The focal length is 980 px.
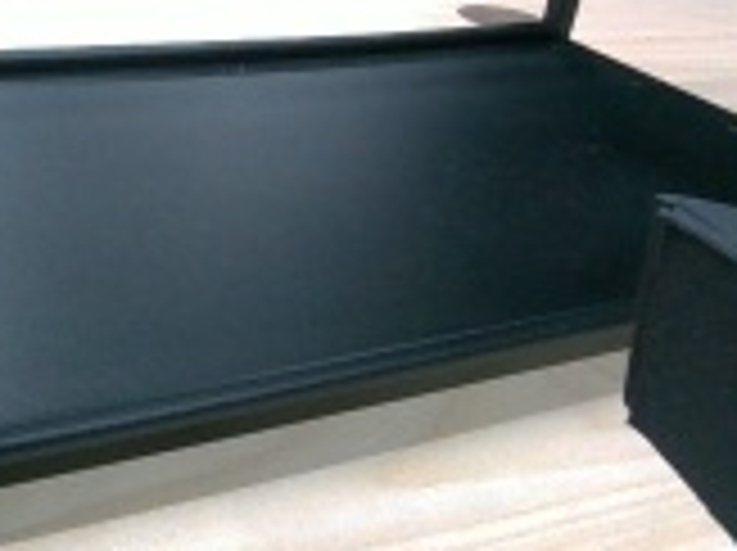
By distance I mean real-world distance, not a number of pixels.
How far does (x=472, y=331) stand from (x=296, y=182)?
0.084 metres

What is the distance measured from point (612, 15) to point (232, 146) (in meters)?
0.337

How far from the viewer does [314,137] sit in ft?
1.130

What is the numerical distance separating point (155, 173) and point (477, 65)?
0.595 ft

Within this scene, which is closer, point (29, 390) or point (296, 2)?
point (29, 390)

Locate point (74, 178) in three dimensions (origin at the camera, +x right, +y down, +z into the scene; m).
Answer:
(-0.089, -0.029, 0.288)

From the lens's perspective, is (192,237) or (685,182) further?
(685,182)

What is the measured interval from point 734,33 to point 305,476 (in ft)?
1.570

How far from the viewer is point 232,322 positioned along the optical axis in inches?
9.73

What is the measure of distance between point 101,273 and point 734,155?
264 mm

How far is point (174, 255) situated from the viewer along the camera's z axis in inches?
10.48

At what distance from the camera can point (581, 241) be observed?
0.324 meters

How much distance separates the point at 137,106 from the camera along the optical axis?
33.4 centimetres

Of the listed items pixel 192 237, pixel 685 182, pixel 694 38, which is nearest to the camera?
pixel 192 237

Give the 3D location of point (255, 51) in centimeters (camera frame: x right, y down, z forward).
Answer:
(-4.6, -9.1, 39.5)

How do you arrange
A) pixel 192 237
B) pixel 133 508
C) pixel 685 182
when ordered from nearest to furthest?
1. pixel 133 508
2. pixel 192 237
3. pixel 685 182

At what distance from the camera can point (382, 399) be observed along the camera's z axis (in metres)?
0.247

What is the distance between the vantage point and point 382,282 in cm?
27.7

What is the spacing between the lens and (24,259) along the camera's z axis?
24.9cm

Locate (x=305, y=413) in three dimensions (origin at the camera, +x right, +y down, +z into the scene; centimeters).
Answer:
(-1.6, 3.2, 23.6)

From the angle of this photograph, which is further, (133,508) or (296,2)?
(296,2)

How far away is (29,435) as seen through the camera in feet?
0.646

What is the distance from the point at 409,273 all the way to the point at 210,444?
9.0 centimetres
